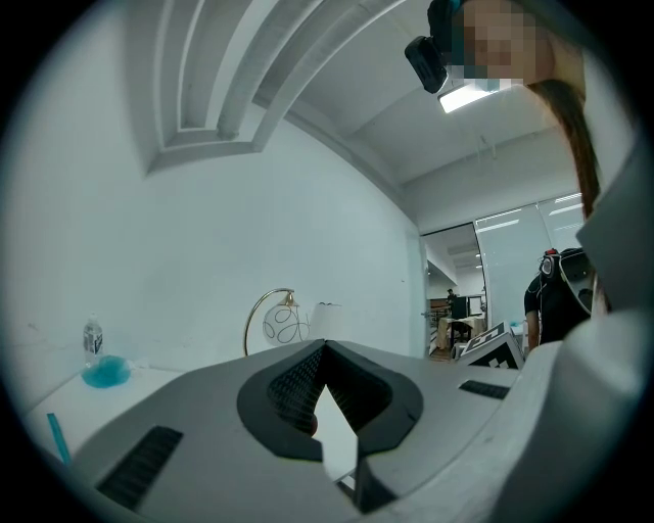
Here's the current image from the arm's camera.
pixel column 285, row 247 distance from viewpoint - 0.831 m
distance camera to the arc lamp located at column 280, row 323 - 0.356 m
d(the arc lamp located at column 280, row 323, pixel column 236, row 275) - 0.426 m
